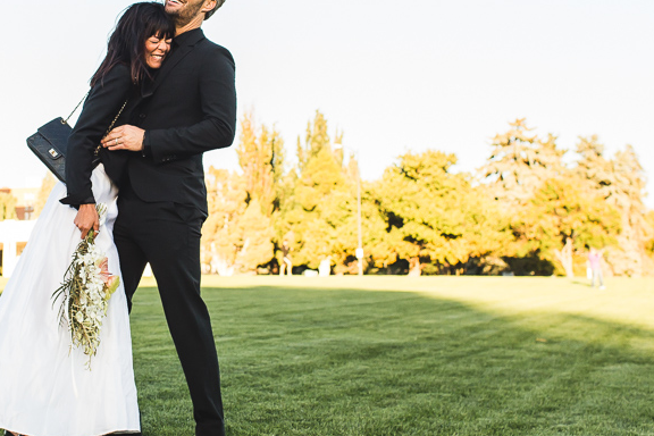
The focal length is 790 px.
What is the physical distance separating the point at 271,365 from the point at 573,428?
2940 mm

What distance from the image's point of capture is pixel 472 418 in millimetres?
4291

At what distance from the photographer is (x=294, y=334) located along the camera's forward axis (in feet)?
31.0

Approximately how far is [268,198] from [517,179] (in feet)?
84.6

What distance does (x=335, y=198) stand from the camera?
50006mm

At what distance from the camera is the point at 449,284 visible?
98.1ft

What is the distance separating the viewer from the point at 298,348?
26.0 feet

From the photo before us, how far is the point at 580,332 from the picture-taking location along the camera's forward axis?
10709 mm

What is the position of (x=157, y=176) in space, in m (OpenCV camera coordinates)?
(-0.69, -0.17, 3.19)

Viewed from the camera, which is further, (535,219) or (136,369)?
(535,219)

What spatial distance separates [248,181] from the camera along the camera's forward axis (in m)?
50.8

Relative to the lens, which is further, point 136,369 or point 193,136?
point 136,369

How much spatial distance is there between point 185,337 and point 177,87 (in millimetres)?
1036

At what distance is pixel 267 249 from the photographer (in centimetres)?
4987

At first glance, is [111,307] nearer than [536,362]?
Yes

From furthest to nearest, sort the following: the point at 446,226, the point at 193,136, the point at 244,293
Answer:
the point at 446,226, the point at 244,293, the point at 193,136

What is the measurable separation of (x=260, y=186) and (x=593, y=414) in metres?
47.2

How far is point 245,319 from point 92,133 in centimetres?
873

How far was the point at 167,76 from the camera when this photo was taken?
3.29 meters

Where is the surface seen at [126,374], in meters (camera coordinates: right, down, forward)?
(-0.82, 0.64, 3.24)

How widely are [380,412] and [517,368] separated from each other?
2.70 meters

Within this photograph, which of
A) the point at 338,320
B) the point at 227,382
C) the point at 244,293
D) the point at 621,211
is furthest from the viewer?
the point at 621,211

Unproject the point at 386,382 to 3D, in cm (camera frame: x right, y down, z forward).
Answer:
(42, 116, 568)
